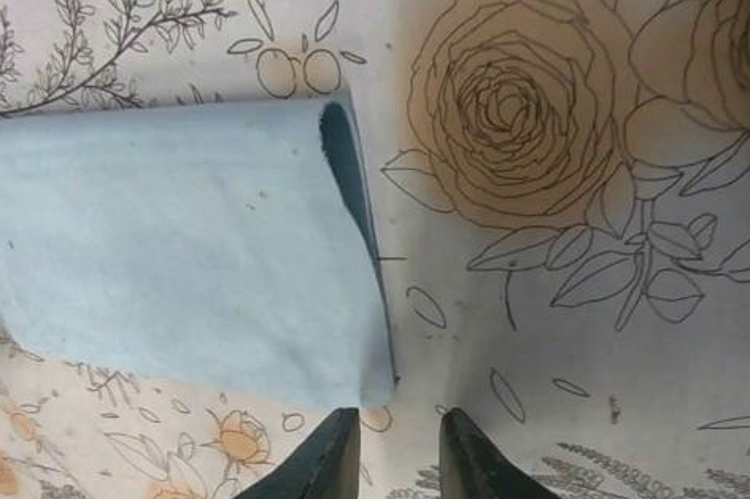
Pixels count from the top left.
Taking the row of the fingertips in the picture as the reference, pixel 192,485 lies below it.
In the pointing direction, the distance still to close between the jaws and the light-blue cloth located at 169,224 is 0.041 m.
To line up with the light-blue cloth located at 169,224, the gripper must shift left.
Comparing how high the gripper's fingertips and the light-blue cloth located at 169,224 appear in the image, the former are lower.
